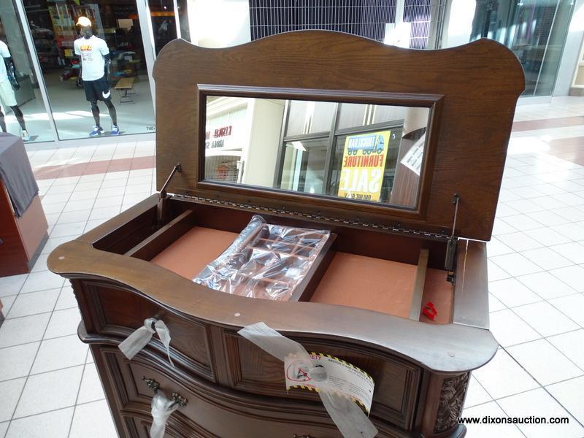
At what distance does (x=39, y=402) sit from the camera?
72.4 inches

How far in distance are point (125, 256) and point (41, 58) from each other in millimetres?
5999

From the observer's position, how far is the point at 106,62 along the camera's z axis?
5.85 m

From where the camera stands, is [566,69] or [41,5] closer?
[41,5]

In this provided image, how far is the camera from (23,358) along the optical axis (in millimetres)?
2094

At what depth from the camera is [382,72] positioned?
101cm

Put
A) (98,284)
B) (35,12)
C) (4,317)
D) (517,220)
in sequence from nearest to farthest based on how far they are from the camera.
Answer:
(98,284), (4,317), (517,220), (35,12)

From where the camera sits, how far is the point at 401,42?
6.45 metres

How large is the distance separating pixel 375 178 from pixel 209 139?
0.55 metres

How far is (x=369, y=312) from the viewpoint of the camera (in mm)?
761

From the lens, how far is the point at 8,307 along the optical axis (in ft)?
8.16

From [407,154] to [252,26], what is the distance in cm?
563

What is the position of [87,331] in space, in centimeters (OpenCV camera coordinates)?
(-56, 31, 107)

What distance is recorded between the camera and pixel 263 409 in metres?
0.90

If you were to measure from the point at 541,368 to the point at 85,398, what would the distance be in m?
2.22

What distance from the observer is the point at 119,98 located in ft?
21.3

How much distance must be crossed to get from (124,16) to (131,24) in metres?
0.13

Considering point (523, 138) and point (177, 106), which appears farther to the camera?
point (523, 138)

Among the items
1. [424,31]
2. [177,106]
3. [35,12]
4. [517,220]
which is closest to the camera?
[177,106]

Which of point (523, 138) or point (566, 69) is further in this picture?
point (566, 69)

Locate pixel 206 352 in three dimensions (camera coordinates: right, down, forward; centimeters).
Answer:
(-20, 31, 90)

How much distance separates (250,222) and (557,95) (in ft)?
30.1

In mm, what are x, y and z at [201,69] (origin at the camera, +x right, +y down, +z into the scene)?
(-281, -461, 1207)
